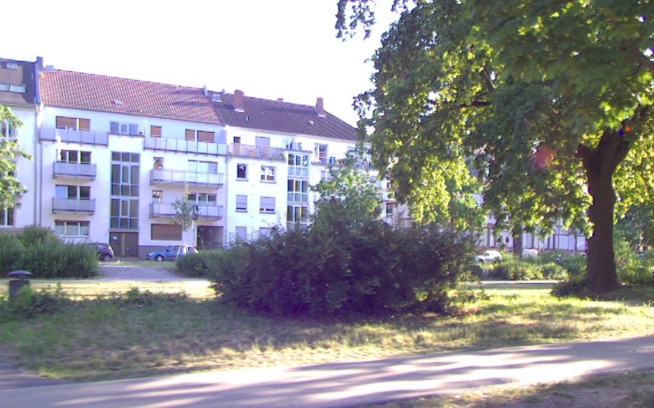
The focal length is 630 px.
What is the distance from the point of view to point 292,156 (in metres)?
60.0

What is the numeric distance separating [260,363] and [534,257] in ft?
117

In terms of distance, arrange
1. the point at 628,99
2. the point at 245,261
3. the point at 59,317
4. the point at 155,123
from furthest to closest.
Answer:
the point at 155,123, the point at 245,261, the point at 59,317, the point at 628,99

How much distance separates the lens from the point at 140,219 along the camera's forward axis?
2051 inches

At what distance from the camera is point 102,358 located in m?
6.61

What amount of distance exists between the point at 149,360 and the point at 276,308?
3422mm

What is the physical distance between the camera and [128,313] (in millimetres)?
8768

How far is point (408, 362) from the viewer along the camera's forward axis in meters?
7.04

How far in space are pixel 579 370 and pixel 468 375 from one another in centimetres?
139

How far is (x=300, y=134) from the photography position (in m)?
62.0

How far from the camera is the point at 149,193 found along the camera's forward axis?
5271 centimetres

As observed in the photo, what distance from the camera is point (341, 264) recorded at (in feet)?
31.7

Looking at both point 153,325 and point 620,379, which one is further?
point 153,325

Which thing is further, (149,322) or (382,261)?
(382,261)

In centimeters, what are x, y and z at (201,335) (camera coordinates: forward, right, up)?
(779, -161, -161)

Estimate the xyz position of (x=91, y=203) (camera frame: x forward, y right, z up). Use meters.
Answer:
(50.06, -19.27, 0.09)

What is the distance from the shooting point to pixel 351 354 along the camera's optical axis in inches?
300

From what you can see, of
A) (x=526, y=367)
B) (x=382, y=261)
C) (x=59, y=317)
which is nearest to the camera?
(x=526, y=367)

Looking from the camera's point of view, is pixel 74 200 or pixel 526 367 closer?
pixel 526 367

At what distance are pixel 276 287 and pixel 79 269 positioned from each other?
745 inches

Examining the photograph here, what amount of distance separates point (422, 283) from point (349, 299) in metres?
1.37

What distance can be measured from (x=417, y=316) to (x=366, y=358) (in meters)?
3.53

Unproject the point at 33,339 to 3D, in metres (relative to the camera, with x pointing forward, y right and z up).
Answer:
(7.01, -3.45, -1.52)
